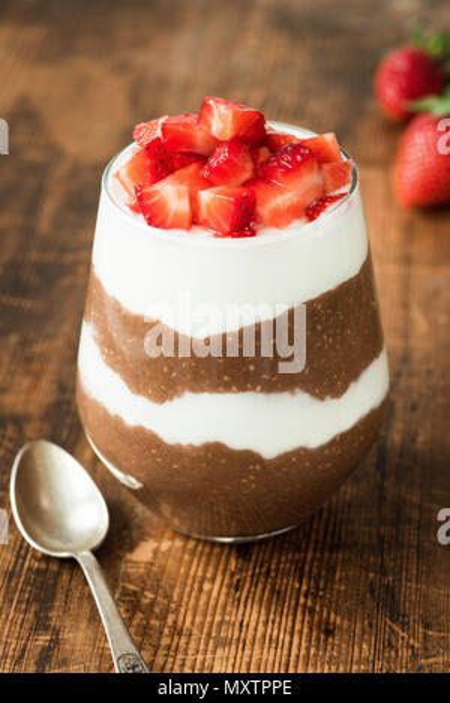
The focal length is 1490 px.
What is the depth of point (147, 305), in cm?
37.2
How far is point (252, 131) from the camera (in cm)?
38.1
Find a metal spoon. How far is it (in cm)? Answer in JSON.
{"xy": [68, 529], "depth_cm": 41.7}
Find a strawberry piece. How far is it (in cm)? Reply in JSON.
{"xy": [407, 81], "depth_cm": 62.5}
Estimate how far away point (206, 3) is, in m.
0.728
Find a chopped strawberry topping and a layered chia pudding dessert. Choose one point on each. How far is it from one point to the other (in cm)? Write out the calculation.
Chopped strawberry topping: at (228, 173), depth ~ 37.0 cm
Layered chia pudding dessert: at (230, 323), depth ~ 36.6 cm
Difference across the image ~ 3.7 cm
Depth difference = 37.0 - 36.6 = 0.4 cm
Straight-line distance = sqrt(difference across the image**2 + depth difference**2) = sqrt(3.7**2 + 0.4**2) = 3.7 cm
